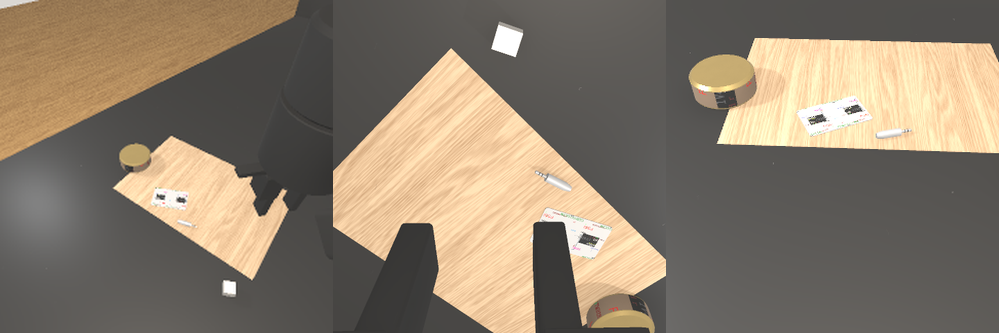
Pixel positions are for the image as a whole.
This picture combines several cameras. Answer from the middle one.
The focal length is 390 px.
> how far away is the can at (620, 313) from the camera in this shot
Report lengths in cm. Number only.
48.3
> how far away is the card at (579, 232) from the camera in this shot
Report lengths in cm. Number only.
46.3
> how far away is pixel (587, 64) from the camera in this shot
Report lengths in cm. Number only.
36.5
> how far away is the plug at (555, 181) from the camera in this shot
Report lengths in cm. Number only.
41.9
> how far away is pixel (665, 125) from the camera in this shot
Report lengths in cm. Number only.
39.3
